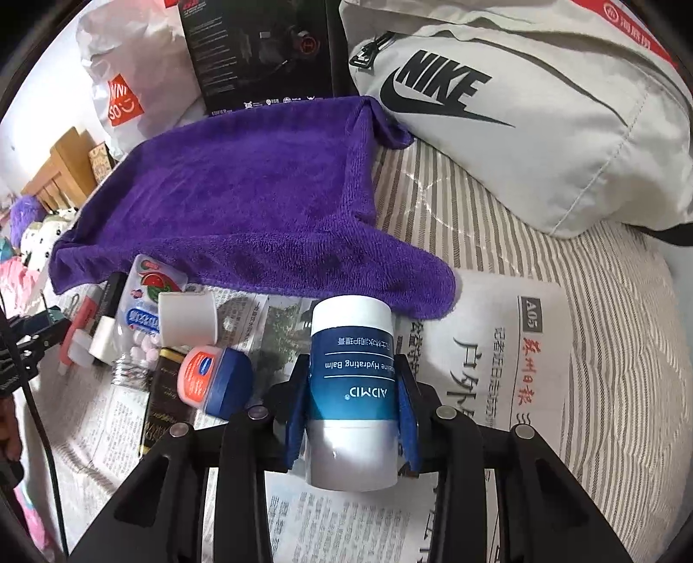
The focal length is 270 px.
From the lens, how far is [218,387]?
10.4cm

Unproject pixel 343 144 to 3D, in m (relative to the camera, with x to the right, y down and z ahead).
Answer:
(-0.008, -0.140, 0.220)

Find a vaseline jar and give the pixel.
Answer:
[216, 382]

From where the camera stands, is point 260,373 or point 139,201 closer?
point 260,373

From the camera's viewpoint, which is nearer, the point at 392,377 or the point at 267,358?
the point at 392,377

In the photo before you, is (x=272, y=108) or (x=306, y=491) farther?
(x=272, y=108)

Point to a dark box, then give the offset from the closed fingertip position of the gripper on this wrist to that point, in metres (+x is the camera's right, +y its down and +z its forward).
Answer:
[162,402], offset (-0.099, 0.019, -0.025)

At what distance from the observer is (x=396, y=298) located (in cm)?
13.0

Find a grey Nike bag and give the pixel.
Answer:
[520, 108]

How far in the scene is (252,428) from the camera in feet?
0.21

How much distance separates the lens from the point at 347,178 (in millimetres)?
152

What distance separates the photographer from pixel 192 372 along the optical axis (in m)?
0.11

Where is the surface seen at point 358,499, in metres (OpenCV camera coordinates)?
(0.003, 0.092, 0.093)

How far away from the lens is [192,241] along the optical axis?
0.13 meters

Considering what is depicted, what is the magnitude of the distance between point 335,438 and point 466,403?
0.220 feet

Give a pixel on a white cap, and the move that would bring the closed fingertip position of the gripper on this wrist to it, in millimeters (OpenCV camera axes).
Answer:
(186, 321), offset (-82, -23, -17)

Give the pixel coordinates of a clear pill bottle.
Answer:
(142,320)

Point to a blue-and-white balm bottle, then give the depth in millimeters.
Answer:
(352,382), 88 millimeters

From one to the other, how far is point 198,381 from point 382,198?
6.67 inches

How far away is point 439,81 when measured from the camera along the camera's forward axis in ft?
0.51

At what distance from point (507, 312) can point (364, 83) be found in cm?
27.9

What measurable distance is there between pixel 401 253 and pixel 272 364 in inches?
3.31

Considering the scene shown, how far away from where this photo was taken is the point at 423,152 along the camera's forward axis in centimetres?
22.3
